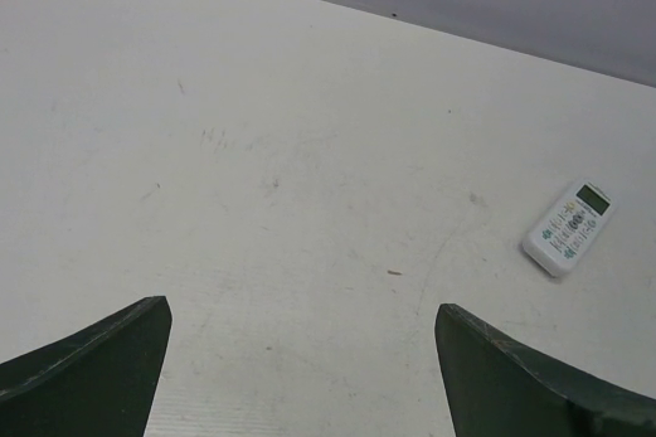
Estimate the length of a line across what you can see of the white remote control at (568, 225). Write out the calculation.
Actual span: about 4.7 cm
Edges: (549, 210), (590, 244)
Apparent span = sqrt((590 - 549)^2 + (244 - 210)^2) = 53 px
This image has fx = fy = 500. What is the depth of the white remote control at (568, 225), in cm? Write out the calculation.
Depth = focal length * actual span / apparent span = 500 * 4.7 / 53 = 44.3 cm
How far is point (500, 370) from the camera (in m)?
0.10
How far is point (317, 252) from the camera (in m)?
0.40
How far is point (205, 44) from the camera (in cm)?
48.6
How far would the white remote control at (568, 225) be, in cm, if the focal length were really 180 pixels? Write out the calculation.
Depth = focal length * actual span / apparent span = 180 * 4.7 / 53 = 16.0 cm
